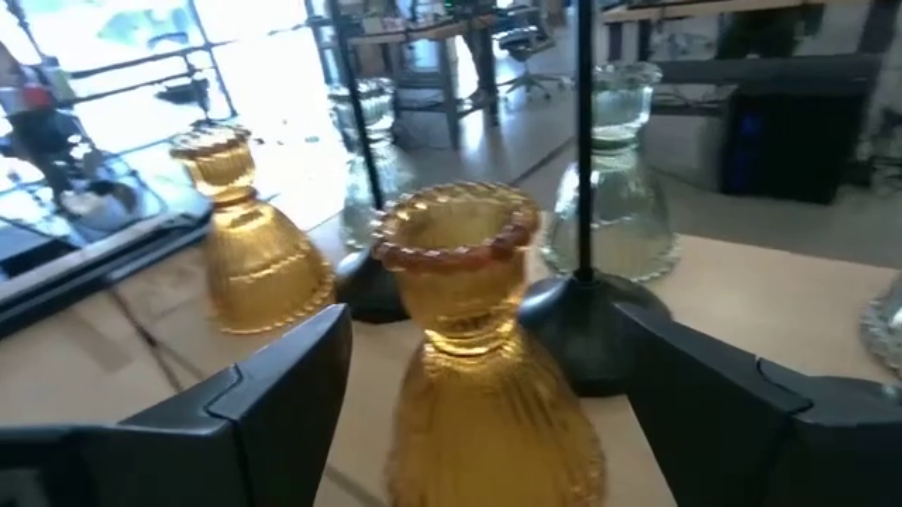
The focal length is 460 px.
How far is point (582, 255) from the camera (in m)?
0.169
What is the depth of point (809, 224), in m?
1.905
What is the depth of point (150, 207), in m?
3.220
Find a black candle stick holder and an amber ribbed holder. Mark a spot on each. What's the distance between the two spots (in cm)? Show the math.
Black candle stick holder: pixel (568, 311), depth ≈ 17.1 cm
Amber ribbed holder: pixel (271, 279), depth ≈ 22.6 cm
Difference in the image plane ≈ 13.3 cm
Depth difference = 22.6 - 17.1 = 5.5 cm
Total distance = sqrt(difference in the image plane^2 + depth difference^2) = sqrt(13.3^2 + 5.5^2) = 14.4 cm
